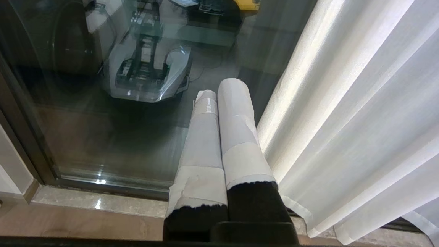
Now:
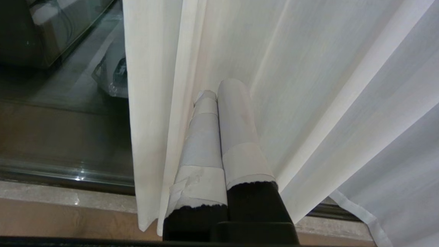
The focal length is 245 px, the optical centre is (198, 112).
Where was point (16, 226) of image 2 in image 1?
[83, 233]
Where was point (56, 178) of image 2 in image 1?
[115, 186]
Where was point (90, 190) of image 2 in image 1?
[147, 198]
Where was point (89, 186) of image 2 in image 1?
[146, 195]
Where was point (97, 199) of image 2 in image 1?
[155, 207]
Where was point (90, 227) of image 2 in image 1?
[152, 235]
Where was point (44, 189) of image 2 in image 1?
[105, 197]
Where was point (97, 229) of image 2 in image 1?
[158, 237]
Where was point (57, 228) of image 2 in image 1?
[121, 236]
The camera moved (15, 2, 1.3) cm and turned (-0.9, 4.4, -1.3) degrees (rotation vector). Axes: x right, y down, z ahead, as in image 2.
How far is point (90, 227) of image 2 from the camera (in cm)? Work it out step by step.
In image 1: (152, 235)
Lens distortion: small
Without the rotation = (152, 235) rotated by (0.9, -4.4, 1.3) degrees = (130, 231)
Disparity in x = 130 − 90 = 40 px
Pixels from centre = 130 − 198 = -68 px
Depth = (focal length × move right − pixels from centre × move ahead) / disparity = (245 × 15 − (-68) × 1.3) / 40 = (3675 − (-88.4)) / 40 = 3763.4 / 40 = 94.1 cm
